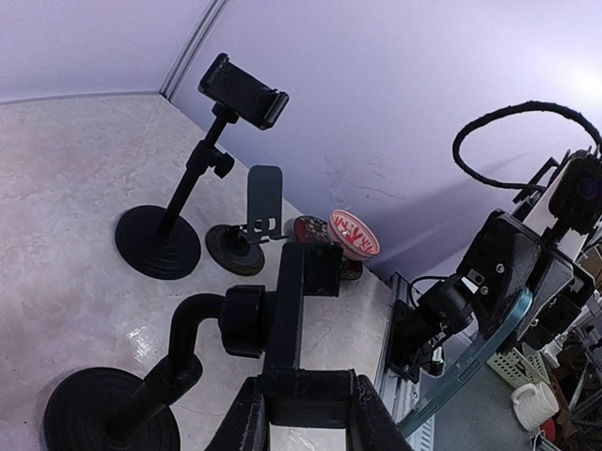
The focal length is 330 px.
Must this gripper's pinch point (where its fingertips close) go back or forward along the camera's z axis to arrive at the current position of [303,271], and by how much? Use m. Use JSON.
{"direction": "forward", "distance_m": 0.025}

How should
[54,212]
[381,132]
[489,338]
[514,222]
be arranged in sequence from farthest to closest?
[381,132] → [54,212] → [514,222] → [489,338]

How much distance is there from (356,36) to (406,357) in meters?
0.63

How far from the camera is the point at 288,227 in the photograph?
613 mm

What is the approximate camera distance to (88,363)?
0.23 m

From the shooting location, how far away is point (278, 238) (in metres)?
0.45

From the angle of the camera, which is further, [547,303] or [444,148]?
[444,148]

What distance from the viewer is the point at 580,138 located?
519 mm

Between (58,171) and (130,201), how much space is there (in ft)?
0.37

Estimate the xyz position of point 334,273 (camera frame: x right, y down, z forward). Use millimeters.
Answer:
(13, 20, 134)

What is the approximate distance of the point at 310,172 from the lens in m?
0.74

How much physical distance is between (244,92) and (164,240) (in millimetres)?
205

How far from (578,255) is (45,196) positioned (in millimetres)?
528

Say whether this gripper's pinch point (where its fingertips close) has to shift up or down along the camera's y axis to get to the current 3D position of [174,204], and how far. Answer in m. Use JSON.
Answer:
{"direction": "up", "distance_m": 0.075}

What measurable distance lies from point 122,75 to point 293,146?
1.385 feet

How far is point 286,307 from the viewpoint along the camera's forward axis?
10.4 centimetres

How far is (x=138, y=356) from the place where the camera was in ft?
0.88

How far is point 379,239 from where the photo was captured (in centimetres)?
74.2

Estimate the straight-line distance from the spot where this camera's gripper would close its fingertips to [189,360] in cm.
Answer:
6.3

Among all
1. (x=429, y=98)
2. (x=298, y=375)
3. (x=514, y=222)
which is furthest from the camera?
(x=429, y=98)

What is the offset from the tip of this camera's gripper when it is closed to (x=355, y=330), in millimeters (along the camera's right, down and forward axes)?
(82, 113, 407)

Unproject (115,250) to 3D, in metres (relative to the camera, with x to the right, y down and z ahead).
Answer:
(-0.212, 0.028, 0.337)

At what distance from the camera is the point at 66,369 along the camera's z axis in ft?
0.69

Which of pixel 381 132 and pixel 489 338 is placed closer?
pixel 489 338

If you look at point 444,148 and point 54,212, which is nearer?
point 54,212

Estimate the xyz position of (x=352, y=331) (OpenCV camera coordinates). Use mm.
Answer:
(78, 163, 494)

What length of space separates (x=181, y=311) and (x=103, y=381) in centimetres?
16.7
